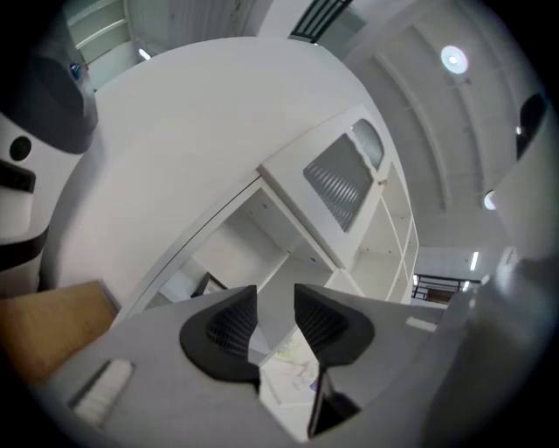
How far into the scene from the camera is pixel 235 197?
207mm

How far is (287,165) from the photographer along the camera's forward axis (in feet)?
0.750

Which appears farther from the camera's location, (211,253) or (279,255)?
(279,255)

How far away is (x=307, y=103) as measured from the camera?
0.601 metres

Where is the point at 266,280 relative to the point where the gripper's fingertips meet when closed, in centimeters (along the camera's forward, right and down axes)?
(35.7, -4.9, 16.5)

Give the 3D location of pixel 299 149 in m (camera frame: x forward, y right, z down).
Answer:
(0.242, 0.042, -0.145)

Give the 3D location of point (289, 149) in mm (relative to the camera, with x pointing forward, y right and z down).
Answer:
(233, 22, -139)

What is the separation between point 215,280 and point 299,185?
39.7 cm

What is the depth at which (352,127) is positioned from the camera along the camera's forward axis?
0.342m

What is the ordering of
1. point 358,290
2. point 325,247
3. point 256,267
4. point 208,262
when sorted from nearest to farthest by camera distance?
point 325,247
point 358,290
point 208,262
point 256,267

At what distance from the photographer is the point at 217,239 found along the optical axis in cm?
41.3

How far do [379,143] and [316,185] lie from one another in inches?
18.10

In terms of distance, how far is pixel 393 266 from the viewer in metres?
0.494

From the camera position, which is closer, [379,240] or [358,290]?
[358,290]

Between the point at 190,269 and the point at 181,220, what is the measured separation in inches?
6.69

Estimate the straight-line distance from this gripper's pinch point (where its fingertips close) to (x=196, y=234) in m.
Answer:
0.151

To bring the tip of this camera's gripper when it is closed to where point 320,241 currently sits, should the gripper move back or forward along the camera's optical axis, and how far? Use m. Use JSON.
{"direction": "forward", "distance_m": 0.152}

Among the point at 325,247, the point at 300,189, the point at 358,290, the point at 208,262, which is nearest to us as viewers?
the point at 300,189

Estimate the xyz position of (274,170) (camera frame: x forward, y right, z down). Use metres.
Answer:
(0.217, -0.006, -0.089)

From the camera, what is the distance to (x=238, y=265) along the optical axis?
43.4 cm

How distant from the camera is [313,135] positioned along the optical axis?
26.2 centimetres

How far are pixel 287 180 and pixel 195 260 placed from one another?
0.385 meters

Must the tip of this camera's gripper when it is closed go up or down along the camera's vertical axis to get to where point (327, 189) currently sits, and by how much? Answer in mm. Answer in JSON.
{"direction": "up", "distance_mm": 124}

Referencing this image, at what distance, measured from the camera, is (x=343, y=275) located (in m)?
0.303

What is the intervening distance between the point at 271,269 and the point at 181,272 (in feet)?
1.028

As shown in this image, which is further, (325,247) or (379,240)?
(379,240)

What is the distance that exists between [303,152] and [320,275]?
0.285 metres
